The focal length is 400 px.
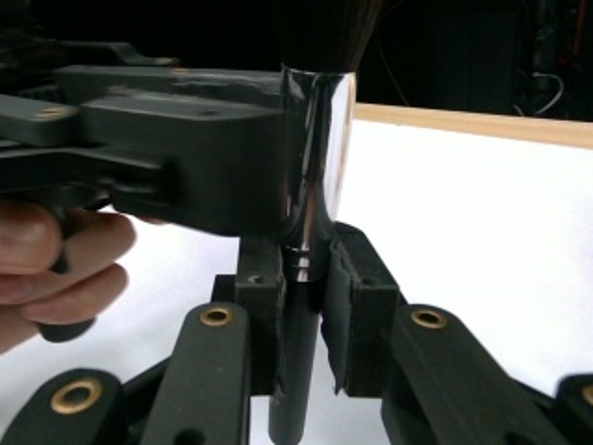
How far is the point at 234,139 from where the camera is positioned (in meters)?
0.065

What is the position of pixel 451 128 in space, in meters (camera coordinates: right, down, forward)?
(0.181, -0.110, 0.492)

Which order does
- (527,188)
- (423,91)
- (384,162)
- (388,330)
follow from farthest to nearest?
(423,91) → (384,162) → (527,188) → (388,330)

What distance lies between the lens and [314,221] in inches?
2.98

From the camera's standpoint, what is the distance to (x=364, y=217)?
33.8cm

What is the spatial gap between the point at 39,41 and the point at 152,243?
26.5 centimetres

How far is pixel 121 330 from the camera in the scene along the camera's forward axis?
0.924 ft

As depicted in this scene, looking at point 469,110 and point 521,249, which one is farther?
point 469,110

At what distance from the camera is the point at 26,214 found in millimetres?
94

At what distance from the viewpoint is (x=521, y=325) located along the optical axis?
0.737 feet

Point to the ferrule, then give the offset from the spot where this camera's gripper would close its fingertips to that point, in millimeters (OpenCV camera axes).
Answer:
[315,165], offset (5, -18, -43)

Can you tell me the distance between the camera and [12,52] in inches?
4.62

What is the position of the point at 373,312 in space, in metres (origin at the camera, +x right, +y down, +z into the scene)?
(0.014, 0.016, 0.075)

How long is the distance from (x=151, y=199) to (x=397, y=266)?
23.1 cm

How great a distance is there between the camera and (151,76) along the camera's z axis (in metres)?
0.110

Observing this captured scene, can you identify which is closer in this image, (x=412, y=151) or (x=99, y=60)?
(x=99, y=60)

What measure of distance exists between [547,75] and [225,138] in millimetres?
1771

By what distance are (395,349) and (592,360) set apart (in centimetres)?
18.6
